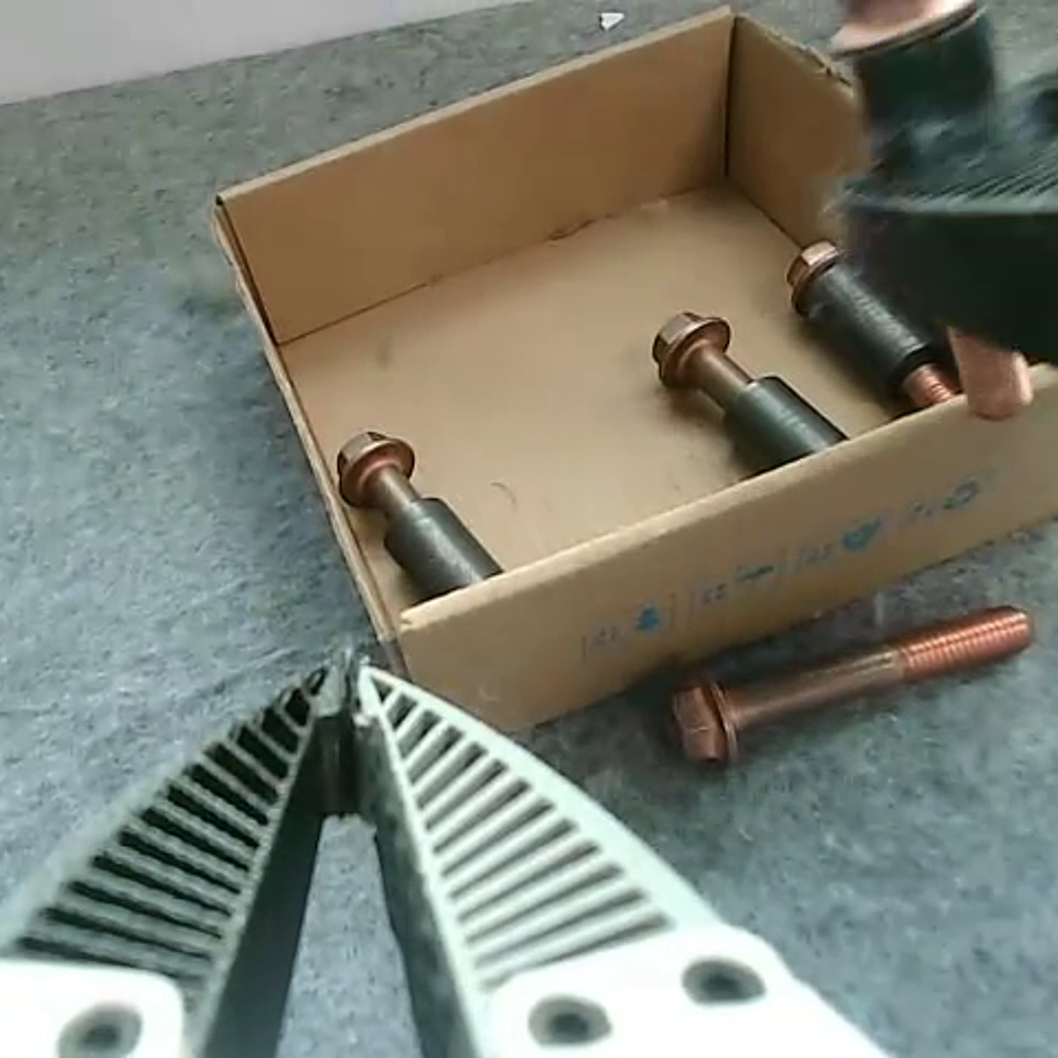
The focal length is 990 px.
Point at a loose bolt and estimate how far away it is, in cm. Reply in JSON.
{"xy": [854, 682], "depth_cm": 19.7}
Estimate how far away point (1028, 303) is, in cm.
11.9
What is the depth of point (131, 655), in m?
0.243
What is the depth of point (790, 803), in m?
0.192
